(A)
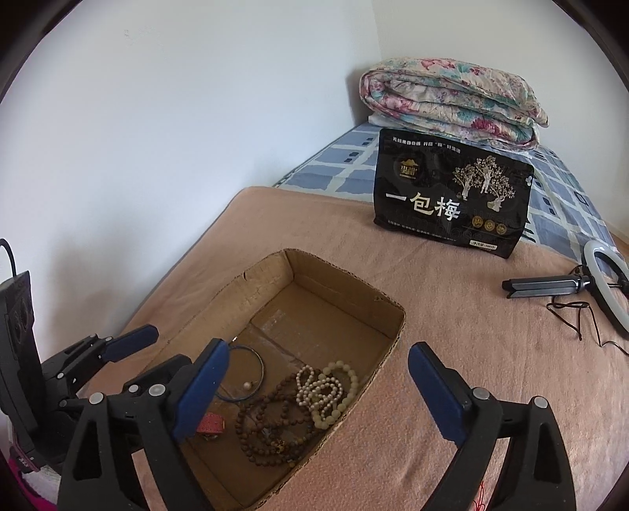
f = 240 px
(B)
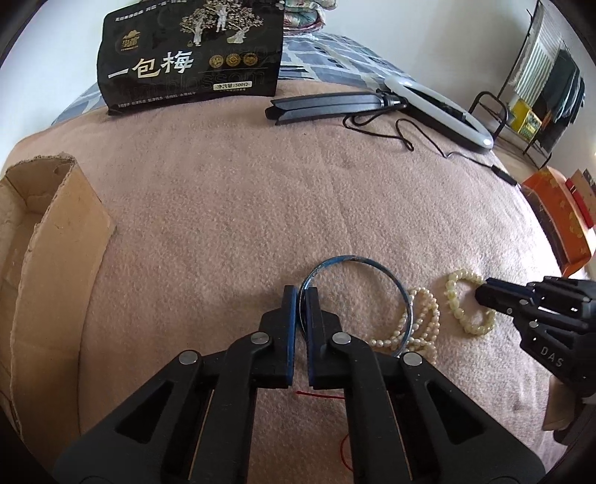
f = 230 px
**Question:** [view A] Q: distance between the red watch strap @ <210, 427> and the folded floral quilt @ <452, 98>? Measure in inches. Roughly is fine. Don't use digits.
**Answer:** forty-one inches

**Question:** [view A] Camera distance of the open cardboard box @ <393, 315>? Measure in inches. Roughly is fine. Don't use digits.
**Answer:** nine inches

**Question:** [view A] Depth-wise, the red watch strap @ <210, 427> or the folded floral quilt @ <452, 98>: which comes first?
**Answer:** the red watch strap

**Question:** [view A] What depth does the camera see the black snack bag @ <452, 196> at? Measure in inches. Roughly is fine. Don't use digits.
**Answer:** eleven inches

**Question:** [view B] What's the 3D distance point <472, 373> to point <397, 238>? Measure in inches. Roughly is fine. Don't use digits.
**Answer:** five inches

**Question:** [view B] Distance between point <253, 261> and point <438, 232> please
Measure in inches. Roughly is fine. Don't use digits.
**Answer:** six inches

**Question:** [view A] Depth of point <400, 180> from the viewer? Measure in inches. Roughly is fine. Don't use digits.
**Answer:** twelve inches

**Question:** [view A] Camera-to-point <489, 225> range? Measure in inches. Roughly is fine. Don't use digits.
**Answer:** eleven inches

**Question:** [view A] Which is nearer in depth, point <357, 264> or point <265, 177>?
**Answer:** point <357, 264>

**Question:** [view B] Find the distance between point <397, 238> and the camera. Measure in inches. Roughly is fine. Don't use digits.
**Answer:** six inches

